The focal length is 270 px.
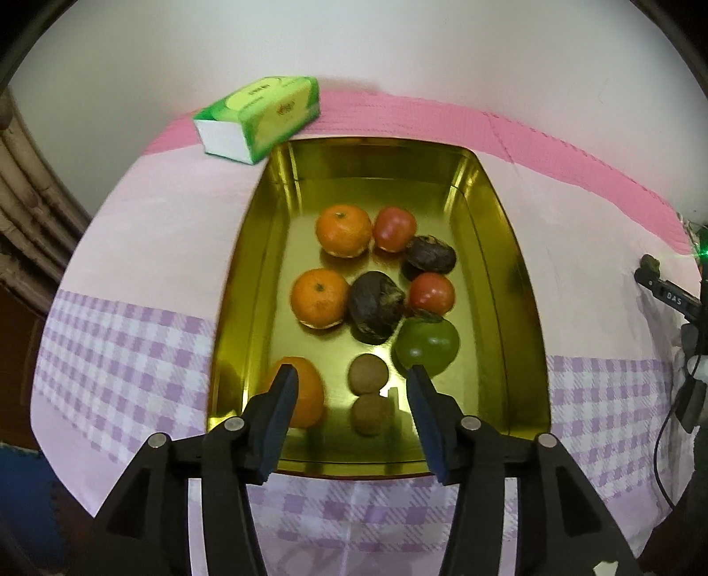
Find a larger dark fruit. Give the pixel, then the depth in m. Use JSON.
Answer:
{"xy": [376, 306], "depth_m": 0.148}

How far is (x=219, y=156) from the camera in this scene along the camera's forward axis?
0.269 m

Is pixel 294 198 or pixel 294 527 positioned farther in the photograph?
pixel 294 198

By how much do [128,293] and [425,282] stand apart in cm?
25.2

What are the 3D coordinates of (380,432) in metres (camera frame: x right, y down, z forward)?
(0.017, 0.078, 0.148)

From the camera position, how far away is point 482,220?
19.7cm

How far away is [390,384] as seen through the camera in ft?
0.529

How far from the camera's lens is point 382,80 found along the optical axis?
320mm

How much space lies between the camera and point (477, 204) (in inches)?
7.92

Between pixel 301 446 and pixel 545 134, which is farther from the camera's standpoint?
pixel 545 134

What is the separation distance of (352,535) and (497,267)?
20.4 cm

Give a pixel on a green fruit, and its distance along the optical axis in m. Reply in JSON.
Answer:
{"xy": [427, 346], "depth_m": 0.141}

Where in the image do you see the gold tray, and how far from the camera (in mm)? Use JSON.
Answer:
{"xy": [248, 274], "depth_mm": 164}

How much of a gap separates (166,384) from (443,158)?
0.288 meters

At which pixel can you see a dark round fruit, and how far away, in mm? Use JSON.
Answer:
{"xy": [430, 253], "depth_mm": 170}

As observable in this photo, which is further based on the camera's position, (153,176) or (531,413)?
(153,176)

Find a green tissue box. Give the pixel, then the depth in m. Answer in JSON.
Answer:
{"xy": [261, 117], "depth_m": 0.222}

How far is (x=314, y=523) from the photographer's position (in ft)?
0.400

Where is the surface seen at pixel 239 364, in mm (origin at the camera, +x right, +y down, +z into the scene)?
(-66, 38, 147)

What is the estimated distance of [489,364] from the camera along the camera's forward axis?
6.47 inches

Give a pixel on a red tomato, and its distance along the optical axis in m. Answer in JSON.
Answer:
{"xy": [394, 228], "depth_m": 0.184}

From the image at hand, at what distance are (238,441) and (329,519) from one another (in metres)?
0.109

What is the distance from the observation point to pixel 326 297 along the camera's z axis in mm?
156
